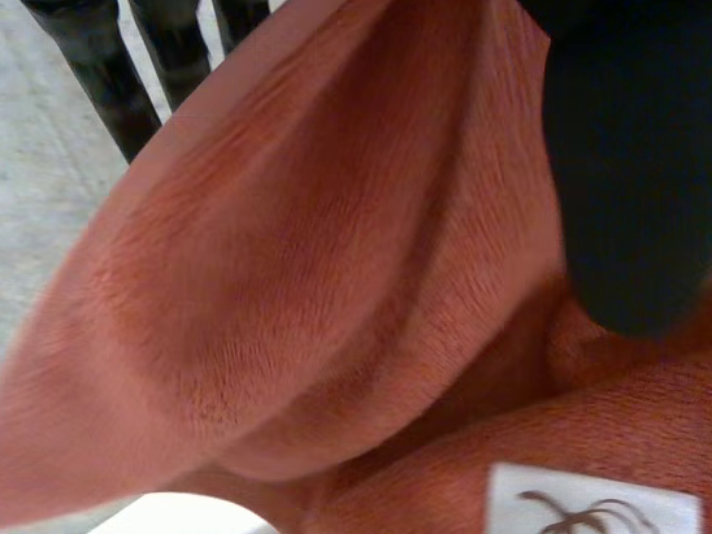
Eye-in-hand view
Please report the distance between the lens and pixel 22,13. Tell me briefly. Pixel 22,13 has a depth from the camera of 47.3cm.
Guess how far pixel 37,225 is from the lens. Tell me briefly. The depth of pixel 37,225 is 44.5cm.
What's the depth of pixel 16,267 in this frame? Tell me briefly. The camera's distance to pixel 16,267 comes out to 43.2cm.
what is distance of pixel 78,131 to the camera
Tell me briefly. The photo places pixel 78,131 at a depth of 47.6cm.
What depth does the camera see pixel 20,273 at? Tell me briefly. The camera's distance to pixel 20,273 comes out to 43.2cm.
